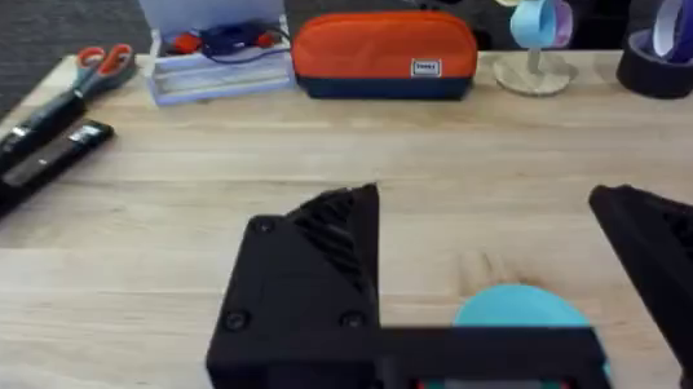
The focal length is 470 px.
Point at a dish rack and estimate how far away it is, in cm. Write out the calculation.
Location: (191, 3)
Opposite edges: (151, 29), (284, 9)
Size in the image = √((284 - 151)² + (29 - 9)²) = 134 px
True size ≈ 18.7 cm
Depth = focal length · true size / size in the image = 470 · 18.7 / 134 = 65.6 cm
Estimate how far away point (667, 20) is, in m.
0.603
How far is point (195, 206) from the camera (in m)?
0.483
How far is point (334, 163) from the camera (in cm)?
52.4
